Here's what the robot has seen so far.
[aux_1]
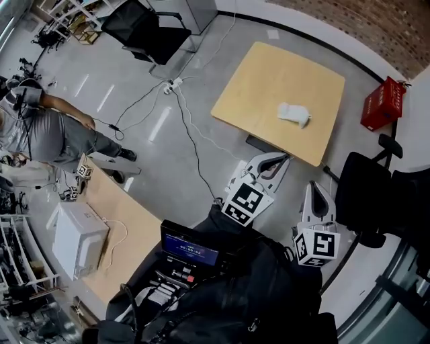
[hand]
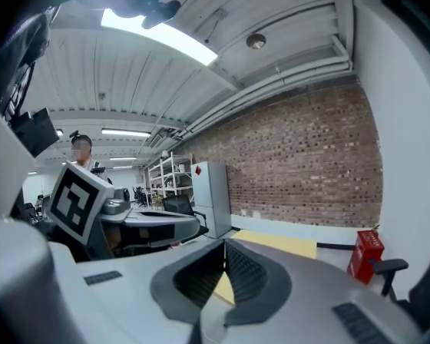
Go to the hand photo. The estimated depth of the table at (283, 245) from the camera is 0.58 m.
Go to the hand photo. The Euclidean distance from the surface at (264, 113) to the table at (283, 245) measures 1.92 m.
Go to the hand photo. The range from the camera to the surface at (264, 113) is 1.77 m.
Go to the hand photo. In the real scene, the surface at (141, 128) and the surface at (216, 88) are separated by 2.30 m, point to point.
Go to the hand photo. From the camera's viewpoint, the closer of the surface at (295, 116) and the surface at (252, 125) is the surface at (295, 116).
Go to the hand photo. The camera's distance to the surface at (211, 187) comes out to 2.01 m.
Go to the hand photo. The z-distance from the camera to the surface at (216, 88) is 1.92 m.
